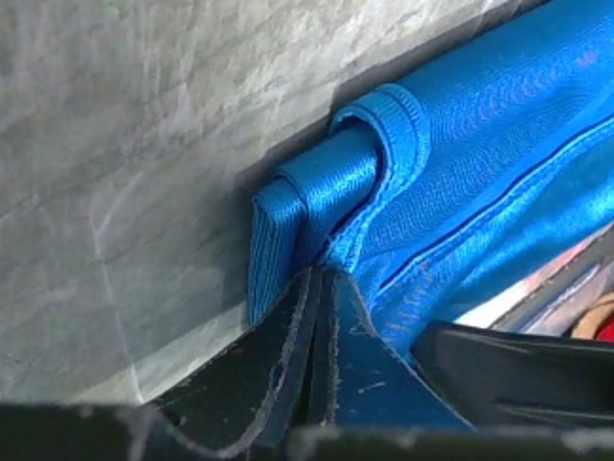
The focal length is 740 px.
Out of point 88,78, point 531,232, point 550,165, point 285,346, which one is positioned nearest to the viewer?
point 88,78

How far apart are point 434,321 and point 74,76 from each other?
6.87 inches

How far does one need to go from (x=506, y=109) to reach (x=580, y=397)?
139 mm

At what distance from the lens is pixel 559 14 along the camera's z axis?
5.43 inches

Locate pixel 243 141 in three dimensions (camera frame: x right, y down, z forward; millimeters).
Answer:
(-9, -13, 105)

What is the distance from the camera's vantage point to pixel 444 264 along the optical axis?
19.0 cm

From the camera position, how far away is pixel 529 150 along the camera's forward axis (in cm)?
15.7

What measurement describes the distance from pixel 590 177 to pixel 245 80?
0.552 ft

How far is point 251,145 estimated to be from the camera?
0.107 metres

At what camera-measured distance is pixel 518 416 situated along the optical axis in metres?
0.230

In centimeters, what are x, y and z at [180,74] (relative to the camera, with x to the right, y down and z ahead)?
(-1.4, -1.8, 8.6)

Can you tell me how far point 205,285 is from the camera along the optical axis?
131 millimetres

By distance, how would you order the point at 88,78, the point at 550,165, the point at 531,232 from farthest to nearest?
the point at 531,232 > the point at 550,165 > the point at 88,78

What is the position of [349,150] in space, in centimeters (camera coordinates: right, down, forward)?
(0.7, -1.3, 11.8)

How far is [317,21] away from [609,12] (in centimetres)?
7.7

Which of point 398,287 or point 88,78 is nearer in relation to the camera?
point 88,78

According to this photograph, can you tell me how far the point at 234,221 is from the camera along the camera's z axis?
121 millimetres

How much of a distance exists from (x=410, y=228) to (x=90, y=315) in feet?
0.219

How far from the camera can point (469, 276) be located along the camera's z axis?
216 millimetres

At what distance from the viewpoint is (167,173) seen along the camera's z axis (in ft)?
0.324

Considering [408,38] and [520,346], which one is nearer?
[408,38]

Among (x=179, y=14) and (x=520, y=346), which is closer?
(x=179, y=14)

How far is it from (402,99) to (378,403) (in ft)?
0.180
